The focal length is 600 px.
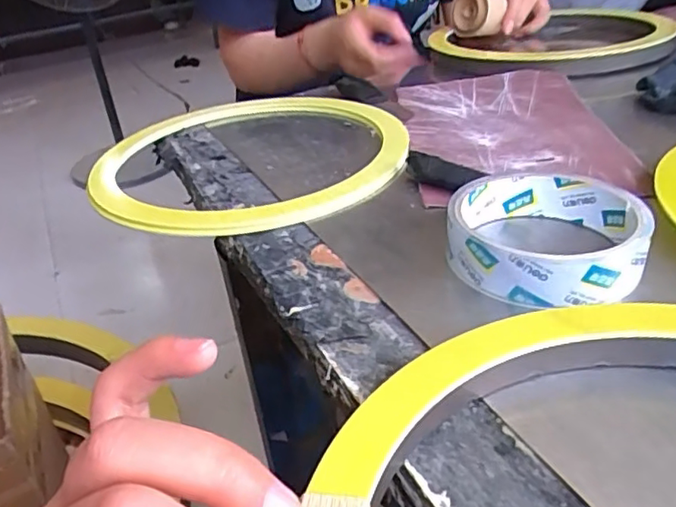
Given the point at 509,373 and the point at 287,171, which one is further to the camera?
the point at 287,171

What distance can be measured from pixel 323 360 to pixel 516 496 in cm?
9.0

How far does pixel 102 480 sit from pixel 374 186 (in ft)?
0.872

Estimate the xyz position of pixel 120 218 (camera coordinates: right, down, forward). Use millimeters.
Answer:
(-133, -22, 358)

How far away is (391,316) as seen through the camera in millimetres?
264

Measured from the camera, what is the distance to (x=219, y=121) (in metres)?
0.496

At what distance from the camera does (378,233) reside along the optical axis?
12.92 inches

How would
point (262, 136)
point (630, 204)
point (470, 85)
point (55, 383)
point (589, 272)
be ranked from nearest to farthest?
point (589, 272), point (630, 204), point (262, 136), point (470, 85), point (55, 383)

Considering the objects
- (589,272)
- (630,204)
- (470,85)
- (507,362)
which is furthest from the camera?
(470,85)

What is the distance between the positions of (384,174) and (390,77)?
30.3 centimetres

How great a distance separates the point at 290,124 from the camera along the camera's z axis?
48.2 centimetres

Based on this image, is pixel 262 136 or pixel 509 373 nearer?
pixel 509 373

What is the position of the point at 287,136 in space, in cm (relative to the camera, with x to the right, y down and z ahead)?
(-3.8, -8.8, 45.2)

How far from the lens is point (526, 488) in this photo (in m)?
0.189

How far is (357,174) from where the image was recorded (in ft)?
1.239

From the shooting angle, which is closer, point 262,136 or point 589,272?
point 589,272

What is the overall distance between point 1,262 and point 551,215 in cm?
178.9

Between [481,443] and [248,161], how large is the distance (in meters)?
0.274

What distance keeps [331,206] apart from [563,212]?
0.413 feet

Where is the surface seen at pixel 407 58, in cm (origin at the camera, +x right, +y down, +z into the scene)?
(7.3, -20.6, 63.7)

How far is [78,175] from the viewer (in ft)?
7.065

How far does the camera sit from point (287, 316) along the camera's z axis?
0.272 m

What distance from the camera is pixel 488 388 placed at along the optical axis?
22.0cm
